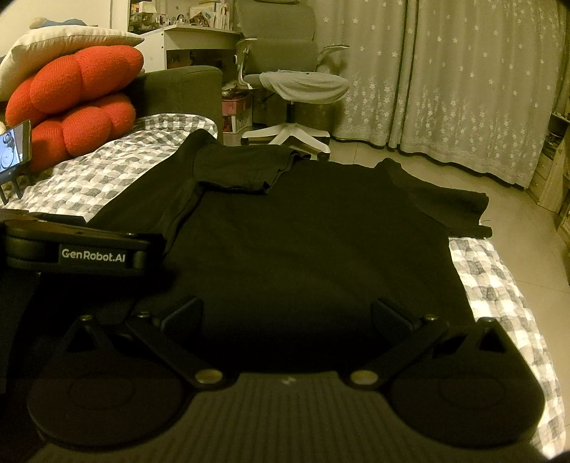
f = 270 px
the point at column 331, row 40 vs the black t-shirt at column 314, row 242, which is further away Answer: point at column 331, row 40
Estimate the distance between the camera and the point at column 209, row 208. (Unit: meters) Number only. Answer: 0.225
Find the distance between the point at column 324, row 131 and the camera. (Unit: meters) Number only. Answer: 1.610
